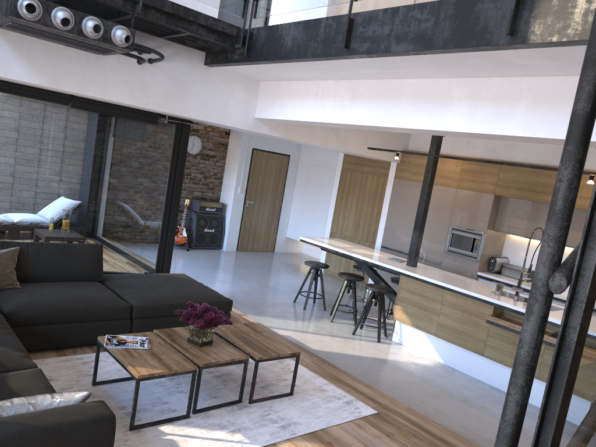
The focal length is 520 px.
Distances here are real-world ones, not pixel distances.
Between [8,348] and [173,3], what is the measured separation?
3327 mm

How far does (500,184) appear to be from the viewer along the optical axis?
23.6 ft

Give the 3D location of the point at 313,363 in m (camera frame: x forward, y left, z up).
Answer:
(4.64, -0.14, -1.19)

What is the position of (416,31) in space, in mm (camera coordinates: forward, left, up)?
(3704, -850, 1434)

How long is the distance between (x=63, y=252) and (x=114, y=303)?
77 centimetres

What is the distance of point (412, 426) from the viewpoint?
3.75 meters

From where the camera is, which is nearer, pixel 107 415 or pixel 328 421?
pixel 107 415

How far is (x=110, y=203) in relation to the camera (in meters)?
6.28

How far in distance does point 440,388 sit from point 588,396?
15.7ft

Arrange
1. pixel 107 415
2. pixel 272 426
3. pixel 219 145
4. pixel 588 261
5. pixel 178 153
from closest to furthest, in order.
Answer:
pixel 588 261 < pixel 107 415 < pixel 272 426 < pixel 178 153 < pixel 219 145

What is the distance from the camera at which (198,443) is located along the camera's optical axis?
10.0 feet

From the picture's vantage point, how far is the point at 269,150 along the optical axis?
10.6 m

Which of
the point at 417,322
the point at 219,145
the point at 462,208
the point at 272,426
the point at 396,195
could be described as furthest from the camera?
the point at 219,145

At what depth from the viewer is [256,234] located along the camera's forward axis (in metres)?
10.8

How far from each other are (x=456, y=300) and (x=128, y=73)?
425cm

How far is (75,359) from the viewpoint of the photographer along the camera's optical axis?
389 centimetres

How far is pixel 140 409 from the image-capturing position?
3.33 m

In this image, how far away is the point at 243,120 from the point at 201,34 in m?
1.46

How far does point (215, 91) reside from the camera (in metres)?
6.05

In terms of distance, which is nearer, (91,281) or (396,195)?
(91,281)

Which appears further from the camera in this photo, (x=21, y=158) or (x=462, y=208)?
(x=462, y=208)

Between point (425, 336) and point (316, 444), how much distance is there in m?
3.10

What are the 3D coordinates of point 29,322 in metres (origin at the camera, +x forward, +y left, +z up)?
(3.79, 1.97, -0.67)
